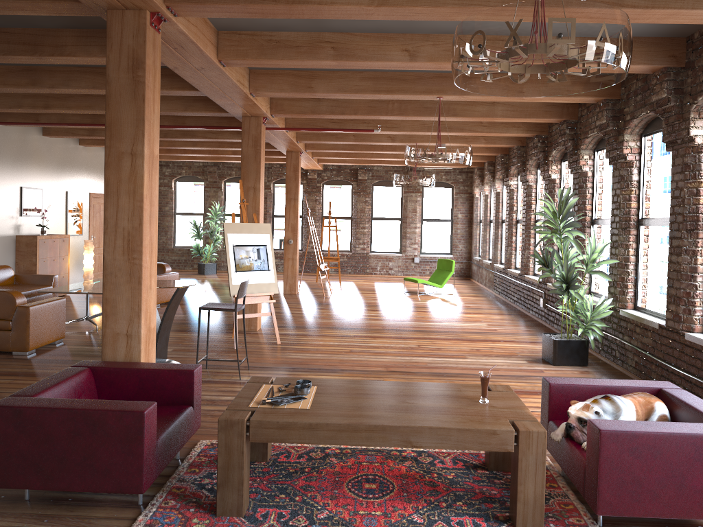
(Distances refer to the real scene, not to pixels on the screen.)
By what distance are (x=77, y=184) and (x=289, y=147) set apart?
485 centimetres

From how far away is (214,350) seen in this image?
7.41 m

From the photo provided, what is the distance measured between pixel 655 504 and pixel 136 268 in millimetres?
3503

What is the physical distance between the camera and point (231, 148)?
13155 mm

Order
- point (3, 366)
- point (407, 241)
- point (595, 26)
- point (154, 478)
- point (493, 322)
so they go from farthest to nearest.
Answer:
point (407, 241) > point (493, 322) > point (3, 366) > point (154, 478) > point (595, 26)

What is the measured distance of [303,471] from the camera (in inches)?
153

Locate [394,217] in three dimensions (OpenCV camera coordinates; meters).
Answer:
(1.27, -0.52, 18.04)

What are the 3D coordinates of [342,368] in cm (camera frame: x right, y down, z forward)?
(-9, 147, 671)

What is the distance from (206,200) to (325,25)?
13252mm

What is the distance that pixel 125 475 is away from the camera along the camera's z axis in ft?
10.6

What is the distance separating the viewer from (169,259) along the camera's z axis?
18.1 m

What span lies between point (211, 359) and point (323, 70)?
3523 millimetres

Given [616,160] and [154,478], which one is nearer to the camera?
[154,478]

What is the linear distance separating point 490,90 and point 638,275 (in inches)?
183

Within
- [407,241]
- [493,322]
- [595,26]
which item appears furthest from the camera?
[407,241]

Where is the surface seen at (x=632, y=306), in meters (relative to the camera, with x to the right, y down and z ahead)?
(3.23, 0.82, 6.98)

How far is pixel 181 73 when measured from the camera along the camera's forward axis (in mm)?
6158

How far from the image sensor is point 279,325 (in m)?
9.29

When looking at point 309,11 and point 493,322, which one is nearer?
point 309,11

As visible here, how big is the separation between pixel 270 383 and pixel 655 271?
15.1 feet

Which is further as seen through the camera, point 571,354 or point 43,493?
point 571,354

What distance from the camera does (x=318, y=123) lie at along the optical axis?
10112 millimetres

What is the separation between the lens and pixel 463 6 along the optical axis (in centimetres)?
420
